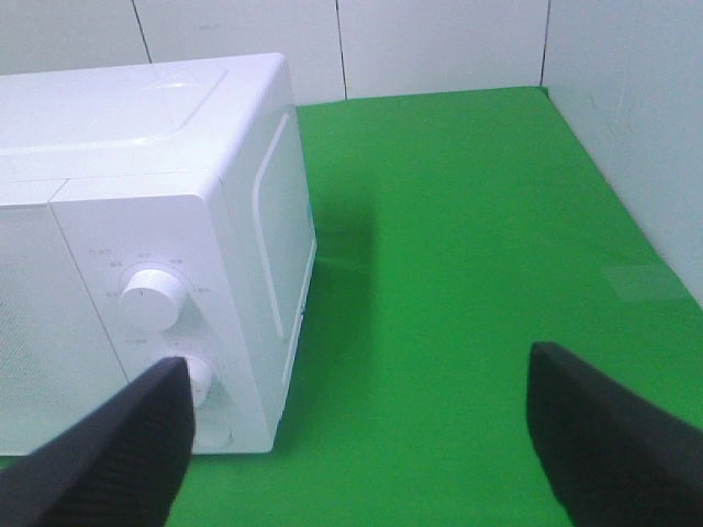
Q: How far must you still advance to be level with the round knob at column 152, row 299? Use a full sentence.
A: The forward distance from the fingertips along the approach axis to the round knob at column 152, row 299 is 0.200 meters.
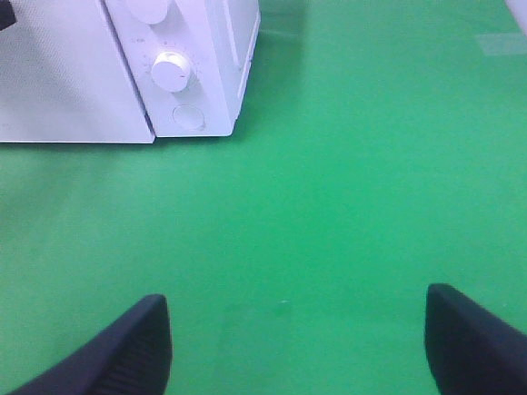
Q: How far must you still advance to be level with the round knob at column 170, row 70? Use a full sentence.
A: The forward distance from the fingertips along the approach axis to the round knob at column 170, row 70 is 0.367 meters.
